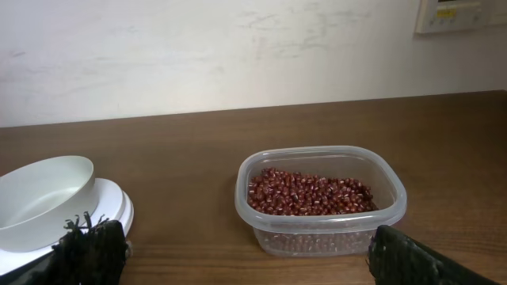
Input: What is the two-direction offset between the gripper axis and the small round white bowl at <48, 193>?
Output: 26 cm to the left; 12 cm down
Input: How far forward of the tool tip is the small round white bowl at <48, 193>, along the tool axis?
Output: 20 cm
